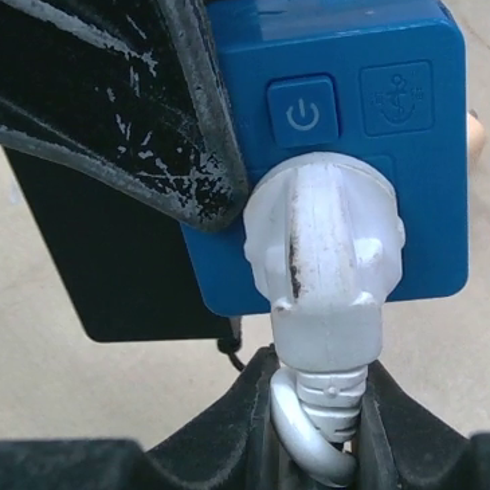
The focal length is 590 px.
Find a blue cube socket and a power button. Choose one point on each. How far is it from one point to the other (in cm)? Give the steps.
Blue cube socket: pixel (340, 51), depth ~ 10.1 cm
Power button: pixel (300, 98), depth ~ 10.4 cm
Offset in the image plane ~ 1.0 cm
Depth offset = 10.4 - 10.1 = 0.3 cm
Distance = sqrt(offset in the image plane**2 + depth offset**2) = sqrt(1.0**2 + 0.3**2) = 1.0 cm
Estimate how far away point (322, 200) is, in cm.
10.2
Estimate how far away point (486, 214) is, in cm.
32.6
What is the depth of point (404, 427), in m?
0.090
